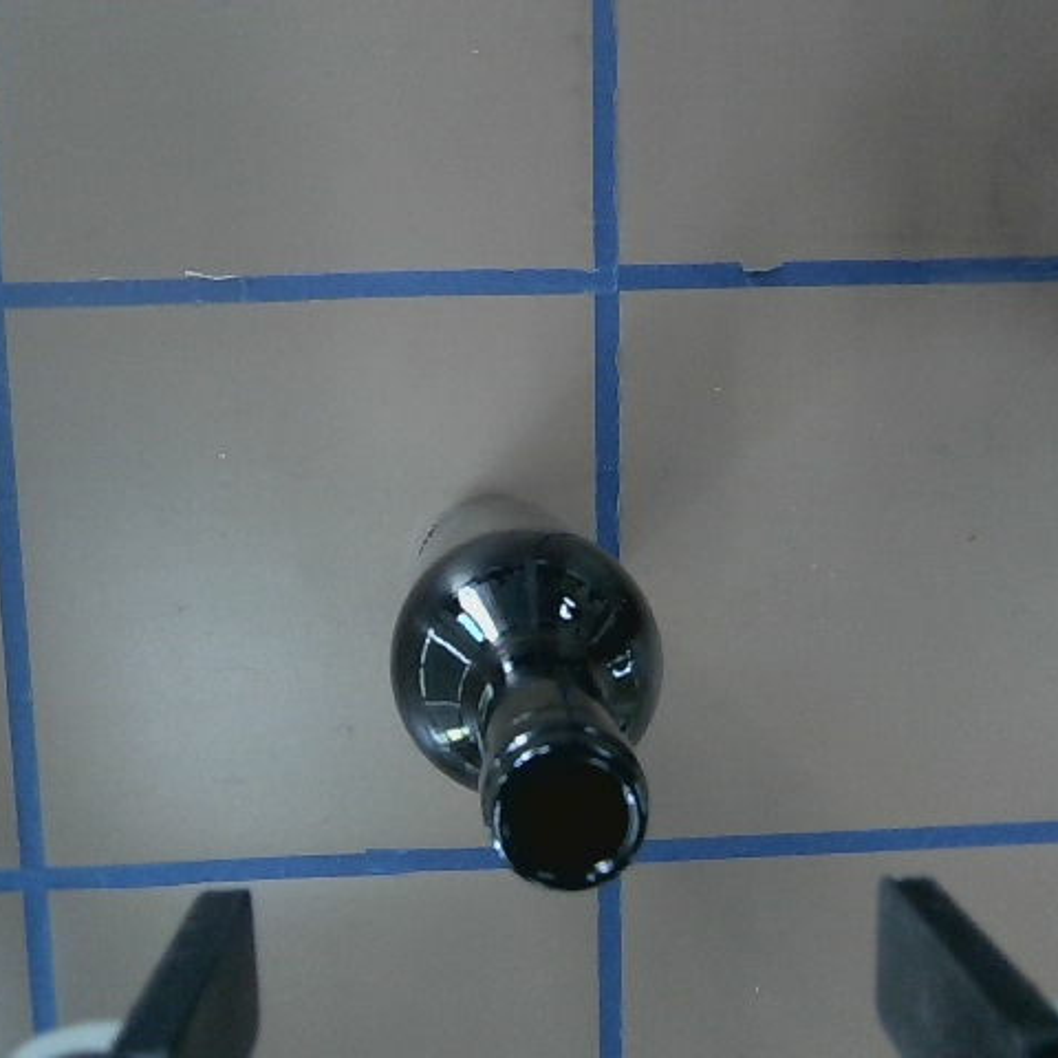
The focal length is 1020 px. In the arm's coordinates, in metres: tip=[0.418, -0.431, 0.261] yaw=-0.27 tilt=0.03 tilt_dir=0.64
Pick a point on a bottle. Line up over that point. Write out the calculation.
Bottle: at (525, 651)
Going straight down, the gripper lands at: (553, 873)
Gap right in the image ≈ -0.001 m
Gap up in the image ≈ 0.026 m
Image right, in the arm's axes = (cos(yaw), sin(yaw)) = (cos(-0.27), sin(-0.27)) = (0.964, -0.267)
Image up, in the arm's axes = (-sin(yaw), cos(yaw)) = (0.267, 0.964)
Move = gap right × image right + gap up × image up = -0.001 × (0.964, -0.267) + 0.026 × (0.267, 0.964) = (0.006, 0.025) m
New position = tip + move = (0.418, -0.431) + (0.006, 0.025) = (0.424, -0.406) m
Length of the move = √(0.006² + 0.025²) = 0.026 m
Lined up already (within 0.02 m)? 0.026 ≥ 0.02, so no
